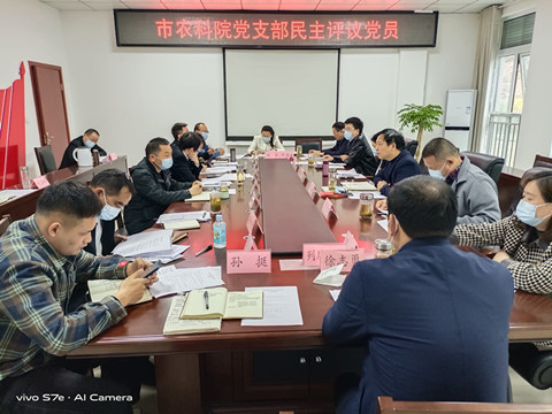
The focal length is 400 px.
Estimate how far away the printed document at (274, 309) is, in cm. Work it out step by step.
Edges: (241, 320), (303, 319)
Actual span ≈ 23.4 cm
Apparent span = √((303 − 241)² + (320 − 319)²) = 62 px
Depth = focal length × actual span ÷ apparent span = 400 × 23.4 ÷ 62 = 151.0 cm
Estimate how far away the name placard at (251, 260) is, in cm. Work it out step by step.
Edges: (226, 262), (271, 261)
Actual span ≈ 20.3 cm
Apparent span = √((271 − 226)² + (262 − 261)²) = 45 px
Depth = focal length × actual span ÷ apparent span = 400 × 20.3 ÷ 45 = 180.4 cm
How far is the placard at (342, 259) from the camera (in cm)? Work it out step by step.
Edges: (319, 259), (363, 257)
Actual span ≈ 20.5 cm
Apparent span = √((363 − 319)² + (259 − 257)²) = 44 px
Depth = focal length × actual span ÷ apparent span = 400 × 20.5 ÷ 44 = 186.4 cm
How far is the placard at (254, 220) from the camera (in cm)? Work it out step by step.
Edges: (251, 210), (251, 232)
Actual span ≈ 13.3 cm
Apparent span = 232 − 210 = 22 px
Depth = focal length × actual span ÷ apparent span = 400 × 13.3 ÷ 22 = 241.8 cm
